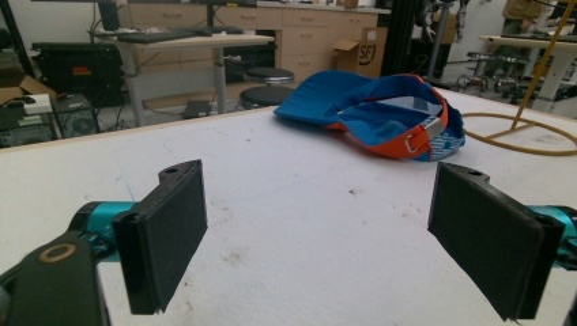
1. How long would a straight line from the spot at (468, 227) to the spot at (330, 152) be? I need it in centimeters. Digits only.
27.0
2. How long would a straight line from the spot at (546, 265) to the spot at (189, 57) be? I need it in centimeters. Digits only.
264.1
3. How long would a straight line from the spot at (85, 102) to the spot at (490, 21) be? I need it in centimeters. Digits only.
514.3
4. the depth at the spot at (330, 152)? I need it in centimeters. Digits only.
35.0
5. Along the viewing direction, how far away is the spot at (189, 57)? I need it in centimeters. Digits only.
239.9
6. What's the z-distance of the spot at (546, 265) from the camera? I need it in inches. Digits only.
2.5
